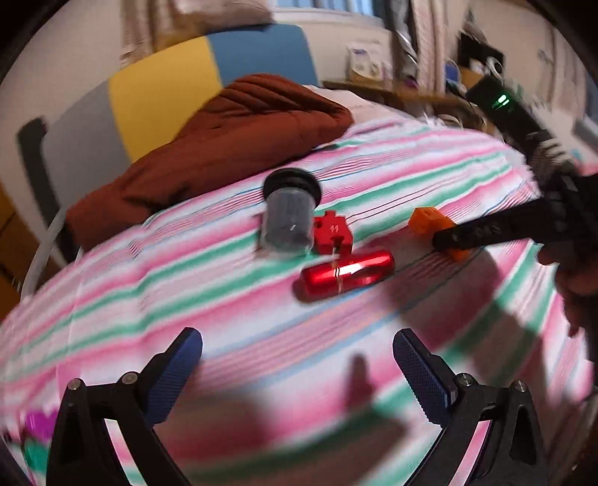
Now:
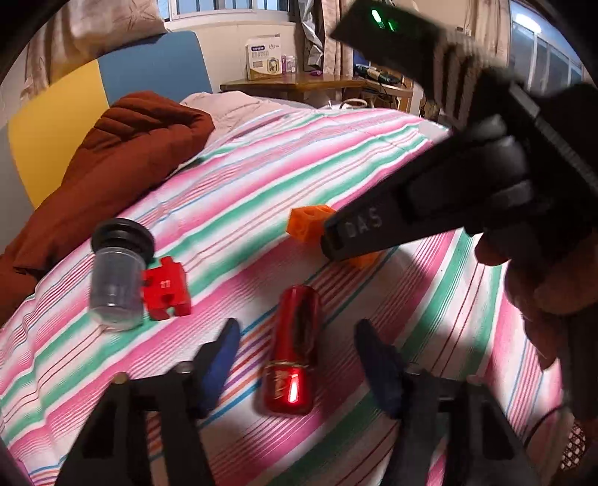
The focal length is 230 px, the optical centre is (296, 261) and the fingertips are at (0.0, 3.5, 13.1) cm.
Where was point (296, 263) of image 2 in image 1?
[409, 247]
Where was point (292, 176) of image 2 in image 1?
[414, 177]
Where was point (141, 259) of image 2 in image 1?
[314, 205]
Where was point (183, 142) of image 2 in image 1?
[329, 127]
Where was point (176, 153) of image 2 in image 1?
[322, 134]
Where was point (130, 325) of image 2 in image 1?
[292, 255]
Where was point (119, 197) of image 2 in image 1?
[265, 159]
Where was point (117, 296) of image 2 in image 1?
[299, 227]
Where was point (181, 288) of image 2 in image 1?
[350, 234]
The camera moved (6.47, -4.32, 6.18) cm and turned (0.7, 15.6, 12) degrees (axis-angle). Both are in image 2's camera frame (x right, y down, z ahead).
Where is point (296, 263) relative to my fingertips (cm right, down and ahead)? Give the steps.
Match in image 1: (409, 247)
Lens distortion: too large to triangulate
Estimated depth ≈ 17.3 cm
Right of the camera = (x - centre x) × depth / focal length = (296 - 296) × 17.3 / 230 = 0.0 cm
Down from the camera = (y - centre y) × depth / focal length = (263 - 261) × 17.3 / 230 = 0.2 cm
Offset = (right, down, depth) - fingertips = (0.0, 0.2, 17.3) - (0.0, 3.5, 13.1) = (0.0, -3.3, 4.2) cm
Between the fingers? no
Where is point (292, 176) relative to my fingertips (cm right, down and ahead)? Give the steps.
Match in image 1: (414, 177)
Lens distortion: too large to triangulate
Estimated depth ≈ 25.1 cm
Right of the camera ≈ -0.5 cm
Down from the camera ≈ -9.8 cm
Offset = (right, down, depth) - fingertips = (-0.5, -9.8, 25.1) - (0.0, 3.5, 13.1) = (-0.5, -13.3, 12.0) cm
Between the fingers? no
